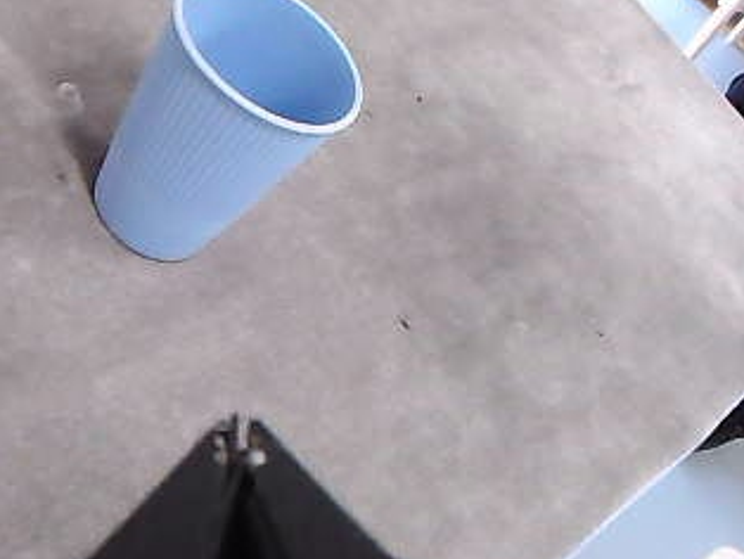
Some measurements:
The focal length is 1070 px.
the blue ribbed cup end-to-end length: 118 mm
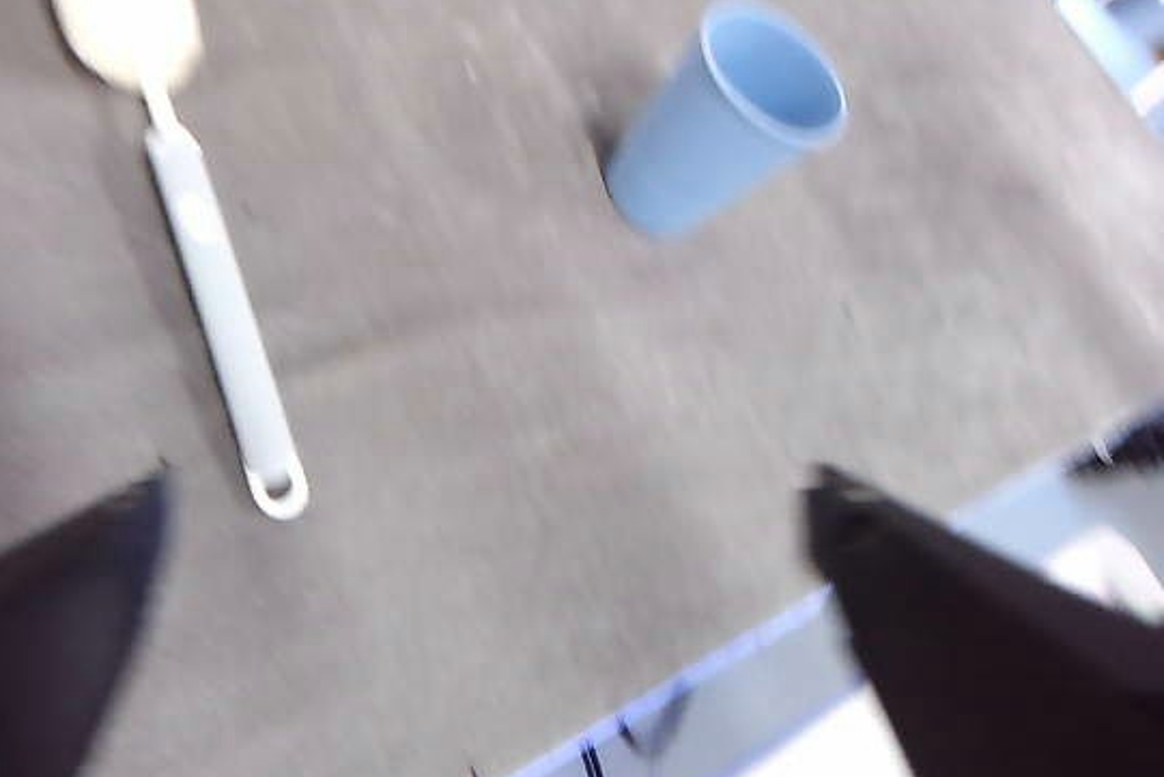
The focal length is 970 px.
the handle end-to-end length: 172 mm
